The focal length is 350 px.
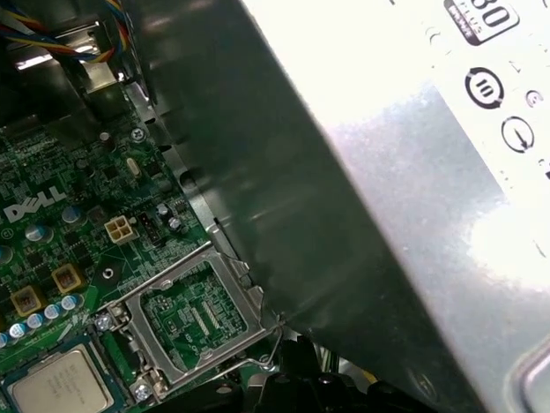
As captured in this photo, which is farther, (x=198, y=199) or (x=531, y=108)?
(x=198, y=199)

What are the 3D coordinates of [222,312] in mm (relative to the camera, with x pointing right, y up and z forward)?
(-26, -53, 173)

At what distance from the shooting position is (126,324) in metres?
0.161

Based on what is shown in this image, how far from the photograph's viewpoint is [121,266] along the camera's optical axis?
0.168 m

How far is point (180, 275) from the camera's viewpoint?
0.565ft

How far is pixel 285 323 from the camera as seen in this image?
0.525ft

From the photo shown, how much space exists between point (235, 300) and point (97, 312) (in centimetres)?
6.5

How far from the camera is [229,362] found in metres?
0.166

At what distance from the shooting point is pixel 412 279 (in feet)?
0.142

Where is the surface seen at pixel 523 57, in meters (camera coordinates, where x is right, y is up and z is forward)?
(0.038, 0.023, 0.054)

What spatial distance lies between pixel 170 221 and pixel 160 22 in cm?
9.8

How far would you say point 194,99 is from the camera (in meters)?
0.098

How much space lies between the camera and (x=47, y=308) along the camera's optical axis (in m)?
0.151

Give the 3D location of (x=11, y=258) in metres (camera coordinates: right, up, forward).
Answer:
(-0.121, -0.024, 0.159)

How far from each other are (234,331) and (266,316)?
0.018 meters

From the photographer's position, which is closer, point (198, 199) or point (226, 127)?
point (226, 127)

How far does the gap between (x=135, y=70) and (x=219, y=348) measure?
141 millimetres

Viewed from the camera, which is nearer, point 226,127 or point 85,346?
point 226,127

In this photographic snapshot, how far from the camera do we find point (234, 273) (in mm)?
173

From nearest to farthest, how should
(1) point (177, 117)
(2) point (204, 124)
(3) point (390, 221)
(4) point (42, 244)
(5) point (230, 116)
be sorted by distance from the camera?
(3) point (390, 221)
(5) point (230, 116)
(2) point (204, 124)
(1) point (177, 117)
(4) point (42, 244)

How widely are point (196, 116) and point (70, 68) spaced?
82 millimetres

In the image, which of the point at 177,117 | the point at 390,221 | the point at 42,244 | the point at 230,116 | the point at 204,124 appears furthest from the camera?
the point at 42,244

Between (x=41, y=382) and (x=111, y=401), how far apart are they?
0.030 meters
